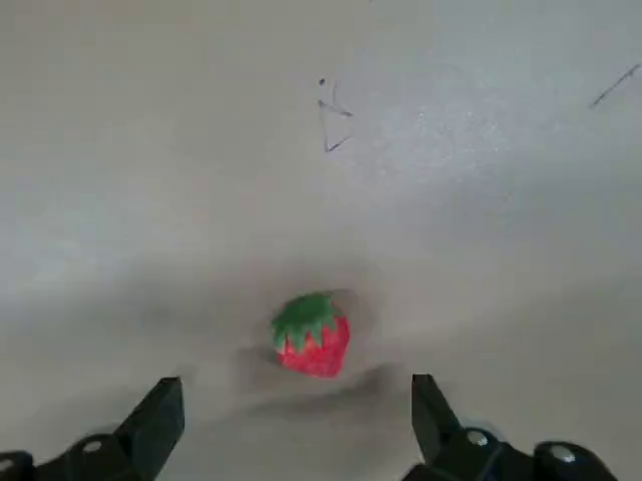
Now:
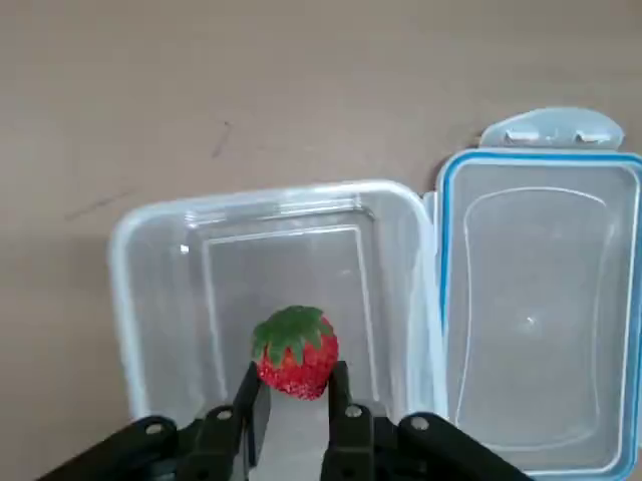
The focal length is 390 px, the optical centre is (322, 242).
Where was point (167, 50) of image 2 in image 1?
out of view
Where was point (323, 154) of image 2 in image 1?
out of view
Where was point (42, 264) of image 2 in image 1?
[582, 172]
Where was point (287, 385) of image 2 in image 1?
moved
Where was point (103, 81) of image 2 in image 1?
out of view
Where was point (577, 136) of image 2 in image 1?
out of view
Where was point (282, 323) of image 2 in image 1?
moved
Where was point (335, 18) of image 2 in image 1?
out of view
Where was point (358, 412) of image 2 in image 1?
on the gripper
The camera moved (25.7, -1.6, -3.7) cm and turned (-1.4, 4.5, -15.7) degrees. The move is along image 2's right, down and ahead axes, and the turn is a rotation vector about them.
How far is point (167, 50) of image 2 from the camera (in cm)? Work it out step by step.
Same point in image 1: out of view, so can't triangulate
Depth by eye ≈ 20.6 cm
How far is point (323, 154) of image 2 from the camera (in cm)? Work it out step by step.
Same point in image 1: out of view, so can't triangulate
Depth by eye ≈ 21.5 cm
